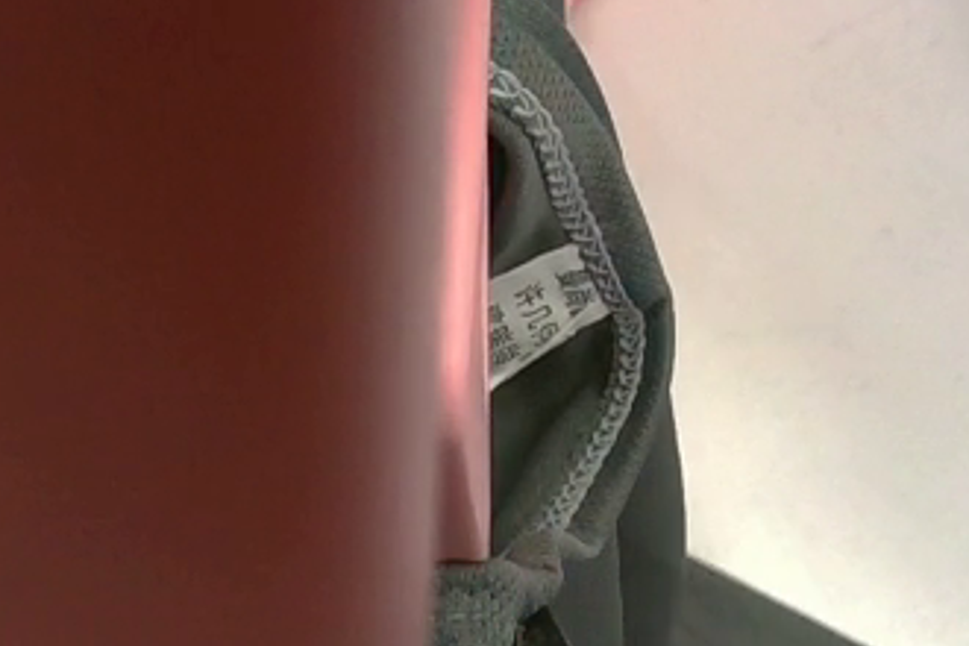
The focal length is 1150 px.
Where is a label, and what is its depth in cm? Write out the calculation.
Pixel: (547, 300)
Edge pixels: (511, 270), (551, 352)
Apparent size = √((551 − 511)² + (352 − 270)²) = 91 px
True size ≈ 1.2 cm
Distance from the camera = focal length × true size / apparent size = 1150 × 1.2 / 91 = 15.2 cm
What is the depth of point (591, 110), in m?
0.150
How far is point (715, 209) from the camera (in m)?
0.549
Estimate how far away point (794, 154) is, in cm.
56.4
